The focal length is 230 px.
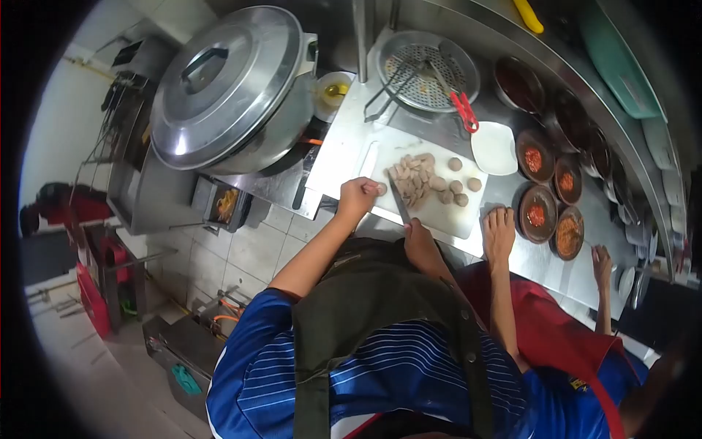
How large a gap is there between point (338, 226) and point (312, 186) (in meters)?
0.174

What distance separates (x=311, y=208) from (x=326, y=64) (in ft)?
1.924

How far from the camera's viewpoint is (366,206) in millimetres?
461

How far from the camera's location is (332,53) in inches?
27.55

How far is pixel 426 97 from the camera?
0.488m

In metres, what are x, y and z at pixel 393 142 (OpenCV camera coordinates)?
(0.072, -0.194, 0.522)

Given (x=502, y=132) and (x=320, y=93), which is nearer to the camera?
(x=502, y=132)

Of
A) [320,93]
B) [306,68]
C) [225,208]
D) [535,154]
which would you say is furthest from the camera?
[225,208]

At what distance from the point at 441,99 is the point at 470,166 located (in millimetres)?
189

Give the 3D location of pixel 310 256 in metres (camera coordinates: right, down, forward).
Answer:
(-0.097, 0.062, 0.399)

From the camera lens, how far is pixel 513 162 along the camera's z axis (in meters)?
0.512

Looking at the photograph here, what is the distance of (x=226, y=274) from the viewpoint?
5.064ft

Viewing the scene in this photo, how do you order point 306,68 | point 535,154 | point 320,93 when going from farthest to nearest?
point 320,93 > point 535,154 > point 306,68

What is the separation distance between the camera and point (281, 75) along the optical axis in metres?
0.375

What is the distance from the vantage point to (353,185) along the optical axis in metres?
0.457

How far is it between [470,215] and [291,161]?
0.644 metres

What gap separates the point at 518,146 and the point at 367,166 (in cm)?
43.2

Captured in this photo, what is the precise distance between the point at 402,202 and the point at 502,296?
32.7 cm

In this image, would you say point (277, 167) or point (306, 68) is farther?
point (277, 167)

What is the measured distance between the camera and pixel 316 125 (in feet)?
2.468

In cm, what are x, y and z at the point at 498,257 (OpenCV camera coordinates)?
(33.7, 8.8, 48.4)

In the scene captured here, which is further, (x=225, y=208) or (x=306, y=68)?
(x=225, y=208)

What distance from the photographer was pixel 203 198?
92.2 centimetres
